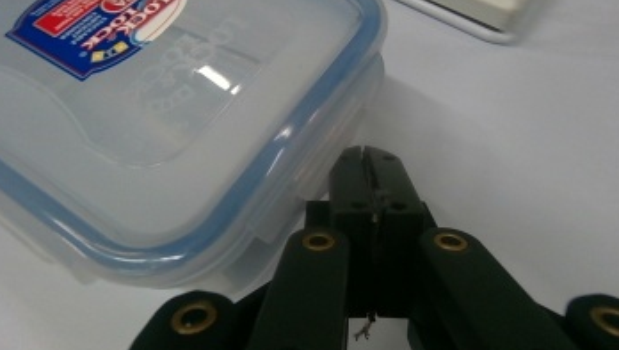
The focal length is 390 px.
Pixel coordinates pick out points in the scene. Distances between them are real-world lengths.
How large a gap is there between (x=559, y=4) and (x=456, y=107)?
76mm

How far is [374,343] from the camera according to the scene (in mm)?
101

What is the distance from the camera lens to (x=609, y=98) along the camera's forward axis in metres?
0.137

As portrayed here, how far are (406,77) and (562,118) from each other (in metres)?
0.058

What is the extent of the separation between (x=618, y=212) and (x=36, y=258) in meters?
0.182

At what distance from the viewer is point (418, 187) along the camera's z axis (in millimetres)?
125

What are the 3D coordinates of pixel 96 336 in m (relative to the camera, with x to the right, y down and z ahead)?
(-0.059, 0.045, 0.111)

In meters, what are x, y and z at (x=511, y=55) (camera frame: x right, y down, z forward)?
(0.081, -0.048, 0.150)

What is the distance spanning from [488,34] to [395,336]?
124 mm

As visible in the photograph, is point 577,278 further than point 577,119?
No

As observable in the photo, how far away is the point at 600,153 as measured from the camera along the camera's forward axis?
12.7 centimetres

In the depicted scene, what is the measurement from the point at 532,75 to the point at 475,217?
0.067 m

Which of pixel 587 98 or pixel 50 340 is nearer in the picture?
pixel 50 340

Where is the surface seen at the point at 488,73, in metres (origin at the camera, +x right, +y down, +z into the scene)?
(0.070, -0.040, 0.147)

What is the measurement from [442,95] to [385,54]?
29 mm

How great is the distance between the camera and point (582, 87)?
14.0 centimetres

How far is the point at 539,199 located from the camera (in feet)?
0.395

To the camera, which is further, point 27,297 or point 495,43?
point 495,43

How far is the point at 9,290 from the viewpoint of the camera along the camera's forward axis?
4.68 inches

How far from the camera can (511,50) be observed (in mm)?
151

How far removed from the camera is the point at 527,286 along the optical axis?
0.108m
